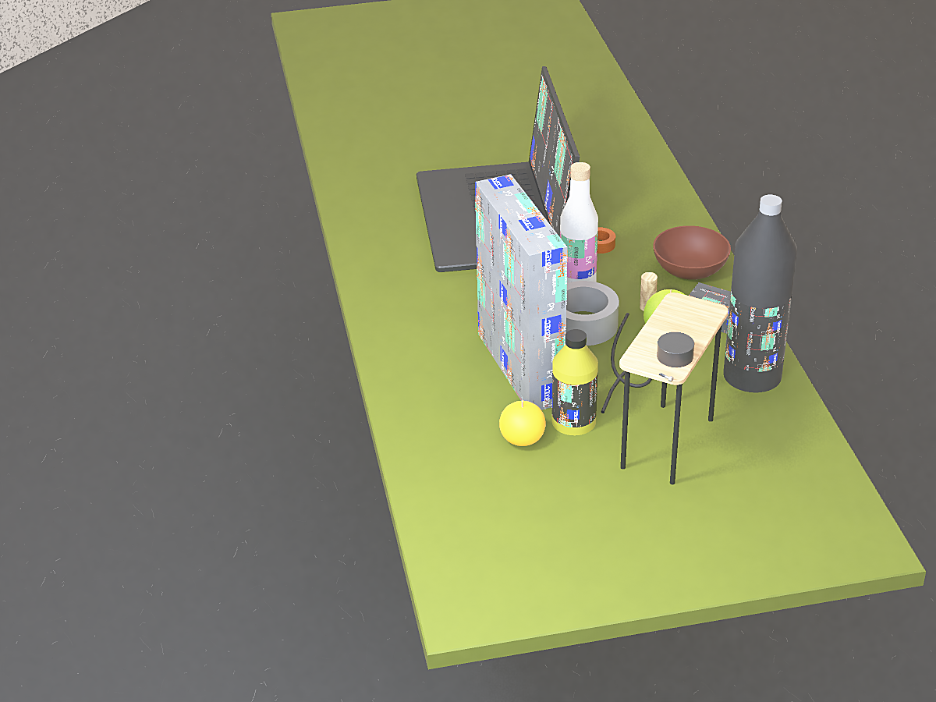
<question>between the bottle near (574, 386) and the bowl near (691, 251) which is further from camera</question>
<answer>bowl</answer>
<question>Depth of point (610, 298) from the viewer? Use meters. Digits only.</question>
<answer>2.53</answer>
<question>Find the depth of the cylinder near (647, 288). Use meters. Digits only.</question>
<answer>2.55</answer>
<question>Quick one: depth of point (363, 8)? Use meters. Digits only.</question>
<answer>3.50</answer>
<question>Range to point (18, 297)? Use meters. Digits only.</question>
<answer>3.99</answer>
<question>Can you tell how far point (136, 60) is from the camera? Use meters. Digits only.</question>
<answer>5.01</answer>
<question>Where along the depth axis is point (472, 196), counting from the camera? Use meters. Digits only.</question>
<answer>2.85</answer>
<question>please estimate depth for point (618, 351)
Use meters. Digits only.</question>
<answer>2.50</answer>
